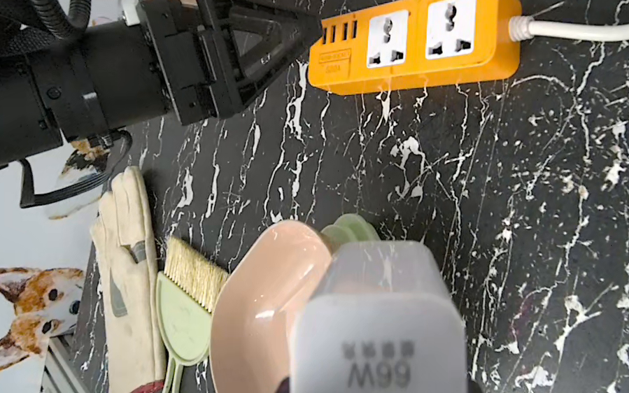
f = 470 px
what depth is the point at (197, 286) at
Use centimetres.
Approx. 50.1 cm.

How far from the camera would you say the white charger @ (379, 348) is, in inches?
Approx. 3.0 in.

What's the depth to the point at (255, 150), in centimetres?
Approx. 45.7 cm.

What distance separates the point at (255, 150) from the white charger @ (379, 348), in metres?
Approx. 0.392 m.

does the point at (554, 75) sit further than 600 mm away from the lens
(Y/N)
N.

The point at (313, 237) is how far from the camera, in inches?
Approx. 11.5 in.

